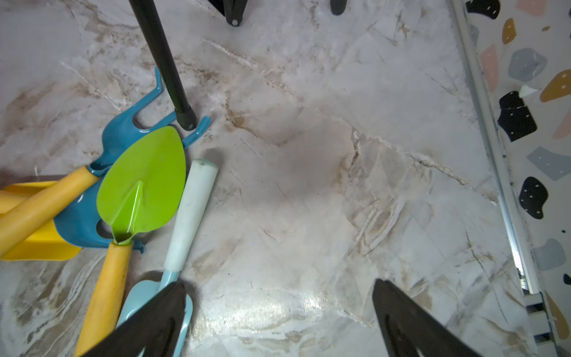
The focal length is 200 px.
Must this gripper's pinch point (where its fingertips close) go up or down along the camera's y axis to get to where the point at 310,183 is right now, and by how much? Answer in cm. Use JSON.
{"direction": "up", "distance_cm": 4.5}

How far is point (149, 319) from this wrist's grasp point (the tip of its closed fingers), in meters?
0.053

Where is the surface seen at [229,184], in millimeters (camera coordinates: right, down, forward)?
(-55, 7, 214)

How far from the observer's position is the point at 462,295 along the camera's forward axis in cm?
20.9

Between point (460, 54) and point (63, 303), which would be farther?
point (460, 54)

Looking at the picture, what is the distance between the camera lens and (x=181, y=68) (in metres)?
0.225

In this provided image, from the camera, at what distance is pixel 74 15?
227mm

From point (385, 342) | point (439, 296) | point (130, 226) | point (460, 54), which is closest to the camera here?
point (385, 342)

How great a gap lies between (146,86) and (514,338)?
0.464 meters

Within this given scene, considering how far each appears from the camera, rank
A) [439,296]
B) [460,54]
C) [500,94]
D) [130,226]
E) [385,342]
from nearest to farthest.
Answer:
[385,342] < [130,226] < [439,296] < [460,54] < [500,94]

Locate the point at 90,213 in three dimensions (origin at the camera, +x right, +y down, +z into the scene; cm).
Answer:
(-19.2, 3.4, 20.1)

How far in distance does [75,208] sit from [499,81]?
0.523 m

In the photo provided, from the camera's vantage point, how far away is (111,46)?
0.737 ft

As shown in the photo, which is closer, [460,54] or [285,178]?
[285,178]

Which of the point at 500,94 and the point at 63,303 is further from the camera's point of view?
the point at 500,94

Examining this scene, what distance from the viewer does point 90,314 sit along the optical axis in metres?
0.177

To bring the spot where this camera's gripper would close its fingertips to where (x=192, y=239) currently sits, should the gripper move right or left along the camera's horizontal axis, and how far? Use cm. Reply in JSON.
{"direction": "left", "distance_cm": 8.9}

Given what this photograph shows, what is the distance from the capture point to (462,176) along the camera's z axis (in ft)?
0.728

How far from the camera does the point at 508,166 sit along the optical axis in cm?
27.1

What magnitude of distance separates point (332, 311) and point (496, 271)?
0.181 m

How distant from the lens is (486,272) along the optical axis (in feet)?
0.696

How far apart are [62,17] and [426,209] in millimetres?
454

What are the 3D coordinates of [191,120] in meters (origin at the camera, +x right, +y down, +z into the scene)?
(-0.092, -0.055, 0.206)

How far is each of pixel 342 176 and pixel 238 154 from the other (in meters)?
0.115

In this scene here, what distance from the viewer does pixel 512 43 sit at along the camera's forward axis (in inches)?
9.82

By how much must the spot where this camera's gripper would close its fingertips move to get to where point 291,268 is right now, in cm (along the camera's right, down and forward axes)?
(1.0, 3.7, 11.1)

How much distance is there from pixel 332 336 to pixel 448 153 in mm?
222
